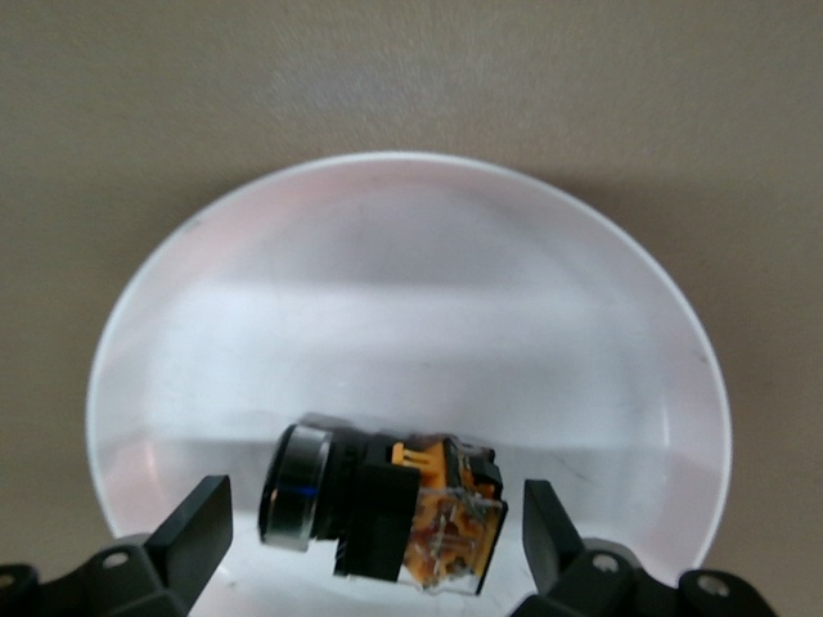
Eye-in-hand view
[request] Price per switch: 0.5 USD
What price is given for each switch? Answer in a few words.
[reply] 0.5 USD
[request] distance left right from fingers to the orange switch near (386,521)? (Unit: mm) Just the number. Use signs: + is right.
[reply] 3
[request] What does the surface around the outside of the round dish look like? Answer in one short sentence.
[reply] It is a plain tan or brownish surface.
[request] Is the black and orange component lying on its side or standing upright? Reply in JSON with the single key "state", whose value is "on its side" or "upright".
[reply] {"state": "on its side"}
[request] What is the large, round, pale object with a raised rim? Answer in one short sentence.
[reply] It is a white plate or shallow dish.
